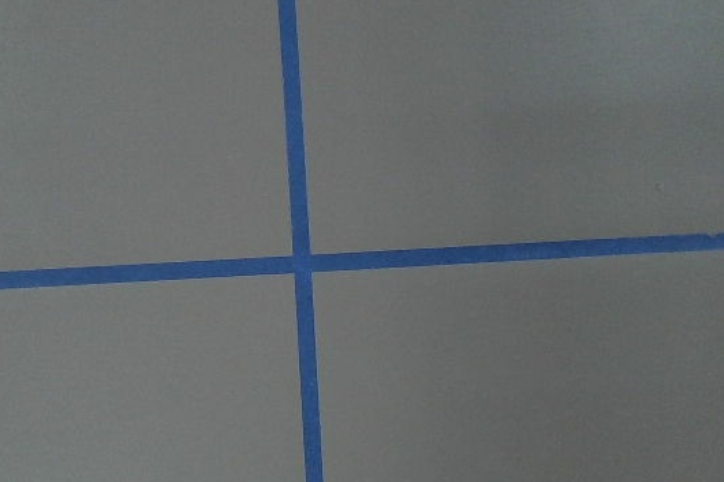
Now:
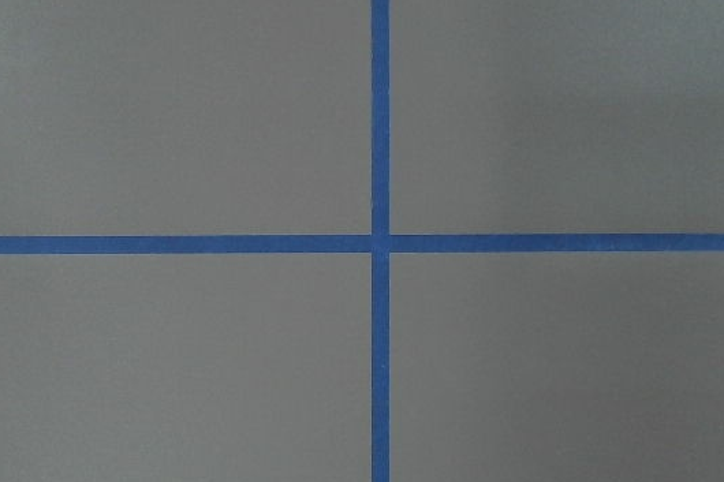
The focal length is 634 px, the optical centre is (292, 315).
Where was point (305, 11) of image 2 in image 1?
[216, 40]
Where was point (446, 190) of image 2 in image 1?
[363, 208]
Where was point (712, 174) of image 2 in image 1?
[620, 179]
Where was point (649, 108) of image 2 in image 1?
[556, 119]
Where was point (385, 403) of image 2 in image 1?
[316, 420]
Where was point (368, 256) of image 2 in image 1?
[291, 276]
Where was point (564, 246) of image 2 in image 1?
[482, 257]
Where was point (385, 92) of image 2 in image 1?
[299, 115]
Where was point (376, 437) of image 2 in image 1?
[309, 454]
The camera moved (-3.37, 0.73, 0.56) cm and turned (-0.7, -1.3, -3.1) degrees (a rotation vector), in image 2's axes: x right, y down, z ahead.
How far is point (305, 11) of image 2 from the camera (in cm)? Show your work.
Match in image 1: (216, 40)
Lens distortion: small
Corrected for the turn = (216, 40) rotated by (0.7, 1.3, 3.1) degrees = (245, 28)
Disparity in x = 245 − 305 = -60 px
Pixels from centre = 245 − 292 = -47 px
Depth = (focal length × move right − pixels from centre × move ahead) / disparity = (634 × (-3.37) − (-47) × 0.56) / (-60) = (-2136.58 − (-26.32)) / (-60) = -2110.26 / (-60) = 35.2 cm
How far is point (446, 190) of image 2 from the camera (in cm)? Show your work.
Match in image 1: (363, 208)
Lens distortion: small
Corrected for the turn = (363, 208) rotated by (0.7, 1.3, 3.1) degrees = (384, 204)
Disparity in x = 384 − 446 = -62 px
Pixels from centre = 384 − 292 = 92 px
Depth = (focal length × move right − pixels from centre × move ahead) / disparity = (634 × (-3.37) − 92 × 0.56) / (-62) = (-2136.58 − 51.52) / (-62) = -2188.1 / (-62) = 35.3 cm
